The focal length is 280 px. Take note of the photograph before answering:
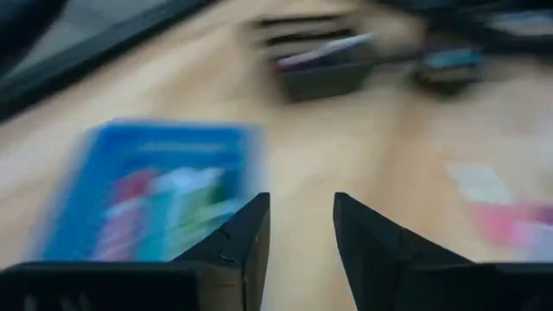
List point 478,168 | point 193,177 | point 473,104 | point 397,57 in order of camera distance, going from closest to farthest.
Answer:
point 193,177 → point 478,168 → point 397,57 → point 473,104

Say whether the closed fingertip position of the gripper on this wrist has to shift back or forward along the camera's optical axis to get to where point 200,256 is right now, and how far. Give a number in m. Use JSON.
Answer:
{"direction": "back", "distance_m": 0.049}

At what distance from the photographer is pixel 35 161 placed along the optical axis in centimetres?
24.1

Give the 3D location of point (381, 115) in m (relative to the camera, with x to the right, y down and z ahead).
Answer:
(0.120, -0.050, 0.325)

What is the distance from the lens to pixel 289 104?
0.32 meters

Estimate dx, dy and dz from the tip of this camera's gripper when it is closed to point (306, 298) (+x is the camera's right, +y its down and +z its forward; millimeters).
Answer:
(10, 80, 87)

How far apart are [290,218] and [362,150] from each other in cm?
11.0

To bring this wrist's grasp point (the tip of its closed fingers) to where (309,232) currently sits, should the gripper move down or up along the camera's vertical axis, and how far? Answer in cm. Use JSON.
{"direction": "down", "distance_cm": 4.1}

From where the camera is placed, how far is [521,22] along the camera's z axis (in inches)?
18.35

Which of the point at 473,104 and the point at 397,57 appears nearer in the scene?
the point at 397,57

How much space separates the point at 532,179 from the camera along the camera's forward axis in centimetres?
28.8

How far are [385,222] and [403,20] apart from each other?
523mm

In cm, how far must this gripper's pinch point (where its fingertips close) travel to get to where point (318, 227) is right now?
12.9

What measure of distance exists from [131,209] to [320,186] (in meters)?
0.16

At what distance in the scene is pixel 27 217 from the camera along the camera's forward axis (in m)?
0.21

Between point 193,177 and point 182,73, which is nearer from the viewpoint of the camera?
point 193,177

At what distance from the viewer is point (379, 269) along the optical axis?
0.227ft

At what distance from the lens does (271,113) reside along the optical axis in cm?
30.8

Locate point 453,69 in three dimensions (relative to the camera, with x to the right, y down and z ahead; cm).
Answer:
(20.8, -10.6, 33.0)

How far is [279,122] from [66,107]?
0.22 meters

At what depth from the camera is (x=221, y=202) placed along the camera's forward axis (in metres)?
0.22

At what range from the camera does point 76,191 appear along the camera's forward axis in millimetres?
171

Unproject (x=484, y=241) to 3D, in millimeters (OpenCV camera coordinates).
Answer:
(177, 72, 238)

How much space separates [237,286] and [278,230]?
176mm

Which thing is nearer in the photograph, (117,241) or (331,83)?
(117,241)

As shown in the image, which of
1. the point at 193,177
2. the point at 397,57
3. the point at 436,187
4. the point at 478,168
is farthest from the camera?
the point at 397,57

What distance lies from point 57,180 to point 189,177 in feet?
0.37
